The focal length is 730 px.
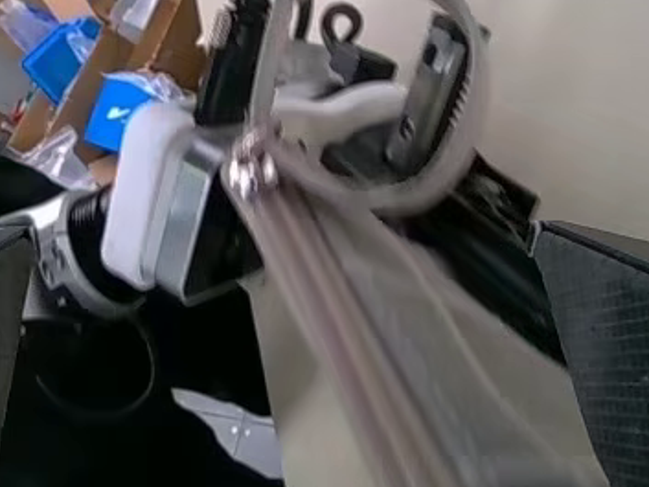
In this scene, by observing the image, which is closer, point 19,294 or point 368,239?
point 19,294

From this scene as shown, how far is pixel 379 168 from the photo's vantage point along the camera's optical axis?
19.2cm

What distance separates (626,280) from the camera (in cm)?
8.4

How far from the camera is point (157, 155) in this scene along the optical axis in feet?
0.560

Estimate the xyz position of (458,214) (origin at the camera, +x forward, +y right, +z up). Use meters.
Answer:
(0.183, 0.033, 0.008)

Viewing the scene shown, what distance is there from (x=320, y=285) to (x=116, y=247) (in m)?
0.075

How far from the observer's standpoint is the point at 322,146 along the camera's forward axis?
0.197 m

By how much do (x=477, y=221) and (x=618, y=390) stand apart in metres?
0.099

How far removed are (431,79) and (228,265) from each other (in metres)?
0.070

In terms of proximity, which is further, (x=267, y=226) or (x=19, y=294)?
(x=267, y=226)

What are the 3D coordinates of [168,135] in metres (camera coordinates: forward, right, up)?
(0.169, -0.037, 0.026)

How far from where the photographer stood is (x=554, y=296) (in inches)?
4.06

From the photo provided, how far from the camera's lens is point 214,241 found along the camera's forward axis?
18.1cm

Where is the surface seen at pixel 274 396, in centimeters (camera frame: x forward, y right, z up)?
(30.0, -2.1, -6.2)

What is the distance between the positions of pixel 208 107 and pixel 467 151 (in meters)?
0.064

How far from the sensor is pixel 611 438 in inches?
3.47

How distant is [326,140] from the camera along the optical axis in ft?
0.644

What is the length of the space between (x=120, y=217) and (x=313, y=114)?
0.192ft

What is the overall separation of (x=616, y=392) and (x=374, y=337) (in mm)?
44

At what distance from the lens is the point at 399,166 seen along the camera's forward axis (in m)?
0.185
